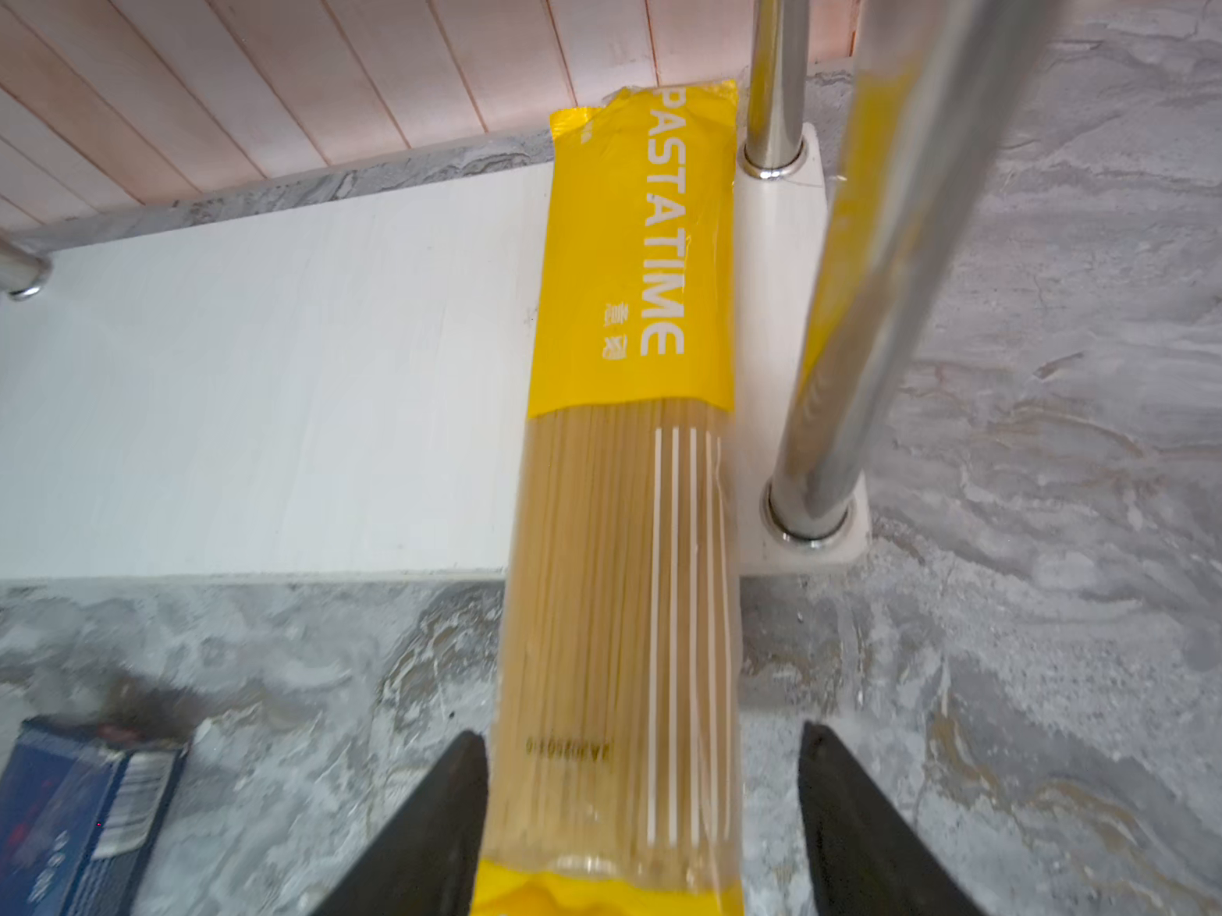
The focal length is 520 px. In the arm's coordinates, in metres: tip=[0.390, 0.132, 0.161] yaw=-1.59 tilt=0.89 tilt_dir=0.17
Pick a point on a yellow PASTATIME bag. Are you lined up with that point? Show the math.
Yellow PASTATIME bag: at (612, 824)
Going straight down, the gripper lands at: (675, 735)
Gap right in the image ≈ -0.018 m
Gap up in the image ≈ -0.019 m
Image right, in the arm's axes = (cos(yaw), sin(yaw)) = (cos(-1.59), sin(-1.59)) = (-0.019, -1.000)
Image up, in the arm's axes = (-sin(yaw), cos(yaw)) = (1.000, -0.019)
Move = gap right · image right + gap up · image up = -0.018 · (-0.019, -1.000) + (-0.019) · (1.000, -0.019) = (-0.019, 0.018) m
Goal = tip + move = (0.390, 0.132) + (-0.019, 0.018) = (0.371, 0.150) m
Length of the move = √((-0.019)² + 0.018²) = 0.026 m
Lined up (within 0.02 m)? 0.026 ≥ 0.02, so no
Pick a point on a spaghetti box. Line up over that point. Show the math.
Spaghetti box: at (60, 850)
Going straight down, the gripper lands at: (675, 735)
Gap right in the image ≈ -0.278 m
Gap up in the image ≈ -0.047 m
Image right, in the arm's axes = (cos(yaw), sin(yaw)) = (cos(-1.59), sin(-1.59)) = (-0.019, -1.000)
Image up, in the arm's axes = (-sin(yaw), cos(yaw)) = (1.000, -0.019)
Move = gap right · image right + gap up · image up = -0.278 · (-0.019, -1.000) + (-0.047) · (1.000, -0.019) = (-0.042, 0.279) m
Goal = tip + move = (0.390, 0.132) + (-0.042, 0.279) = (0.348, 0.411) m
Length of the move = √((-0.042)² + 0.279²) = 0.282 m
Lined up before moving (within 0.02 m)? 0.282 ≥ 0.02, so no
